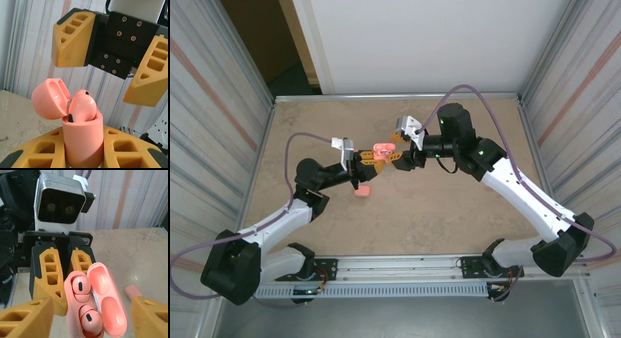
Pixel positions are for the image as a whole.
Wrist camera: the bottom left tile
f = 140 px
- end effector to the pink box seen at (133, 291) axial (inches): 11.4
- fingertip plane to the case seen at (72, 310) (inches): 0.3
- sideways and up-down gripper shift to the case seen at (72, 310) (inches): 0.6 to the left, then 0.7 down
